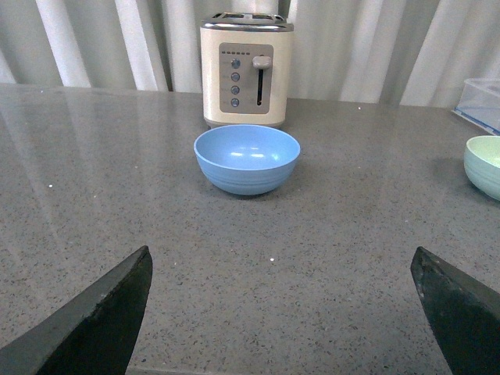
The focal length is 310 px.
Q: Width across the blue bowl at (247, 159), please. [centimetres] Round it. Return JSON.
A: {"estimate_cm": 12}
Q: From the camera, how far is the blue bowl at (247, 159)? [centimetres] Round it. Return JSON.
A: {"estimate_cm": 46}
